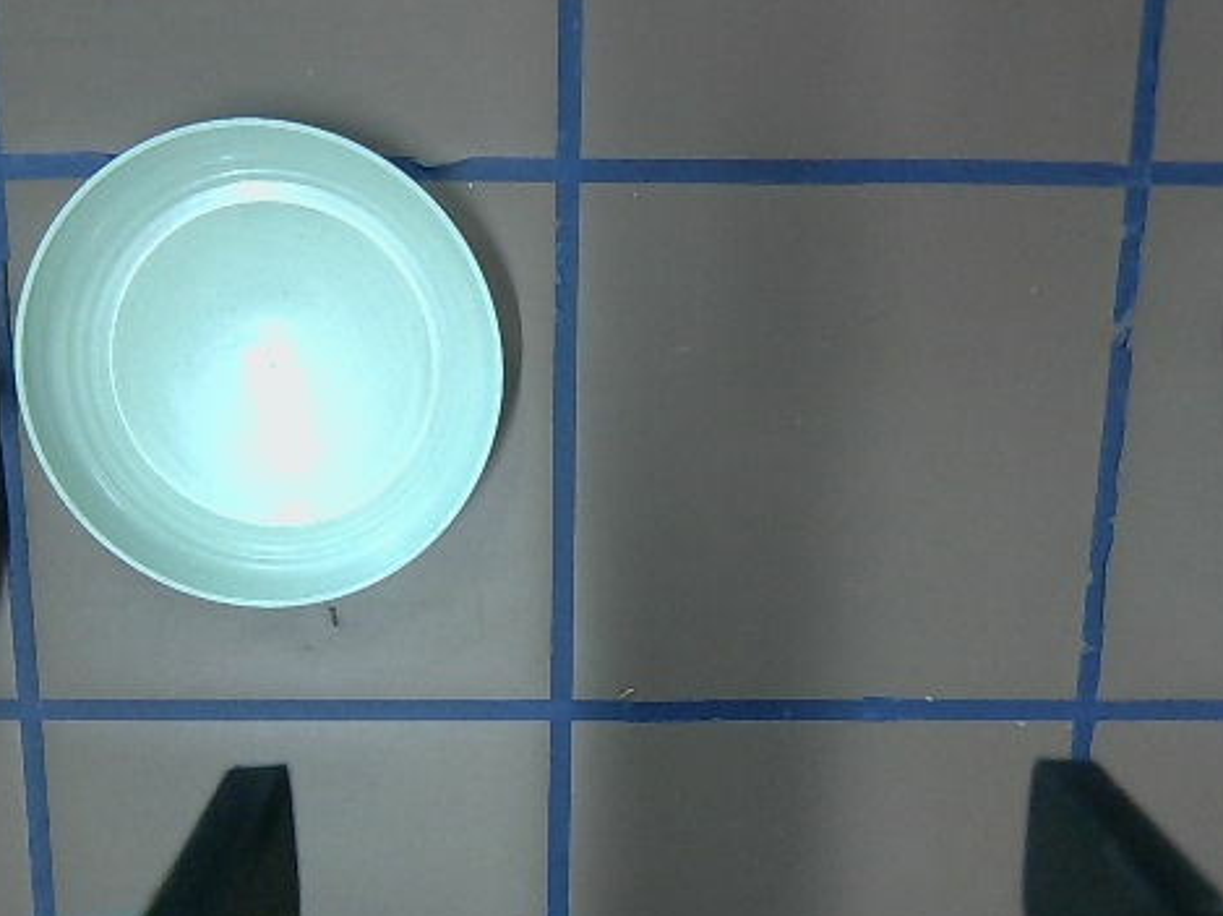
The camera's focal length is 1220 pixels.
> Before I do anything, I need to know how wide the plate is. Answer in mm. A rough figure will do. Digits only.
194
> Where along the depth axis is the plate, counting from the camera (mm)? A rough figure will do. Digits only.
509
